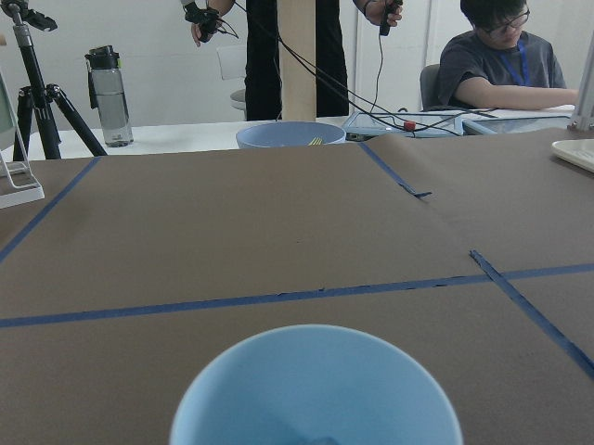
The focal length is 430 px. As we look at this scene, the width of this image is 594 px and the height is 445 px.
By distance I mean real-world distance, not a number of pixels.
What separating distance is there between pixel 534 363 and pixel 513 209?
0.23m

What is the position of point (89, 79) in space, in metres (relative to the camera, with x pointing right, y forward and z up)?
(-0.491, 1.017, 0.345)

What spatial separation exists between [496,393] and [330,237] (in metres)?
0.20

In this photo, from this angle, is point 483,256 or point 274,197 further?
point 274,197

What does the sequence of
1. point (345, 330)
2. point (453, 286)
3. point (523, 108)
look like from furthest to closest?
point (523, 108) → point (453, 286) → point (345, 330)

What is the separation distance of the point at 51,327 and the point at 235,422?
0.21m

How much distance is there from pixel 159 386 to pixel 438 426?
172mm

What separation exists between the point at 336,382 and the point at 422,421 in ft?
0.11

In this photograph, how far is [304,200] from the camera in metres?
0.48

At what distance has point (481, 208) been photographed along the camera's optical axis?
449mm

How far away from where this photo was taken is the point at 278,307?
30.5 centimetres

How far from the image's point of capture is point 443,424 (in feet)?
0.40

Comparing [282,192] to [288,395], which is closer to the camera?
[288,395]

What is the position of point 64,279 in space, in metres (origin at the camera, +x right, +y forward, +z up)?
(-0.186, 0.343, -0.043)

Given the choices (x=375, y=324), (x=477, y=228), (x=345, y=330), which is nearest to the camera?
(x=345, y=330)

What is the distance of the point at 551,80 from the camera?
5.123 feet

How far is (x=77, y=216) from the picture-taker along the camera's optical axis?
45.3cm

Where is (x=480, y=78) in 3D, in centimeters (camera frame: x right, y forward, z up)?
(61.0, 144.0, 49.1)

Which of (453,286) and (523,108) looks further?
(523,108)

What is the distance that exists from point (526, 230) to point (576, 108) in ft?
1.43

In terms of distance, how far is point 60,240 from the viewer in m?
0.40

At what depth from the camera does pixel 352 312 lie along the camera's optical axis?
0.977 feet

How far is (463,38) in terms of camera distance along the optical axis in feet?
5.07
